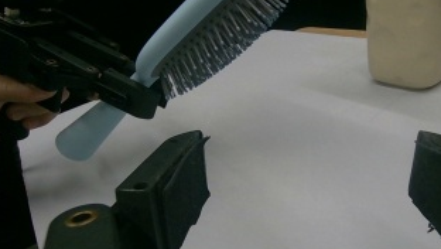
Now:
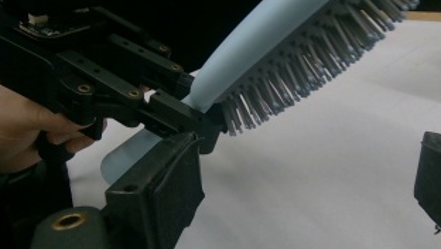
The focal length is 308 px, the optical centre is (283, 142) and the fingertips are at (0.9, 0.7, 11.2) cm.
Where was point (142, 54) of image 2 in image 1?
[95, 46]
